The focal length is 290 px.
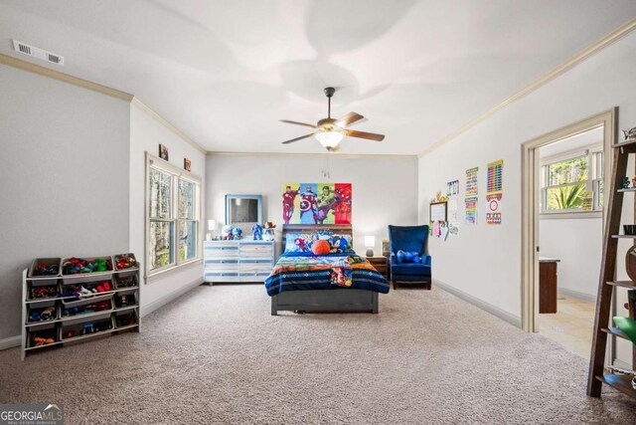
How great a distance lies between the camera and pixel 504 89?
321 centimetres

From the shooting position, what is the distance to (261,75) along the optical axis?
9.55 feet

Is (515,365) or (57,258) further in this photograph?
(57,258)

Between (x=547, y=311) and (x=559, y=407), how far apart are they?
2.36 metres

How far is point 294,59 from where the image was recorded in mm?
2602

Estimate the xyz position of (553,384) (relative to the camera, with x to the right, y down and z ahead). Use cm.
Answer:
(176, 129, 217)

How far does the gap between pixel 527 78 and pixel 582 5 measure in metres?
1.04

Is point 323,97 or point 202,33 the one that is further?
point 323,97

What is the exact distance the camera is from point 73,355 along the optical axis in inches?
103

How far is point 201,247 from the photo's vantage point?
19.2 feet

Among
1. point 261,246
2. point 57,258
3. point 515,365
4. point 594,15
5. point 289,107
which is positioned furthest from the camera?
point 261,246

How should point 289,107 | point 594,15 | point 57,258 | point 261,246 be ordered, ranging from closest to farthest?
point 594,15 < point 57,258 < point 289,107 < point 261,246

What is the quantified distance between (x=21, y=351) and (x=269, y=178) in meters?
4.43

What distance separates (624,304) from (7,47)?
17.8ft

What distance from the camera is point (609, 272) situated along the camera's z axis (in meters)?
2.02

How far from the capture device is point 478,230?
411cm

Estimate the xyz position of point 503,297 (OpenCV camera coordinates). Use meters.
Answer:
(2.27, 1.04, 3.56)

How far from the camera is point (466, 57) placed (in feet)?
8.46

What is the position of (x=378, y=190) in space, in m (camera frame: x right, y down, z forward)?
(1.32, -0.48, 6.36)

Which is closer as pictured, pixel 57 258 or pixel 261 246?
pixel 57 258

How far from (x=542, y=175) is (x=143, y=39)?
6258 millimetres

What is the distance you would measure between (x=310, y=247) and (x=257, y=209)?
1.44 m

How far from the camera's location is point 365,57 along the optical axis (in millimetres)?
2568
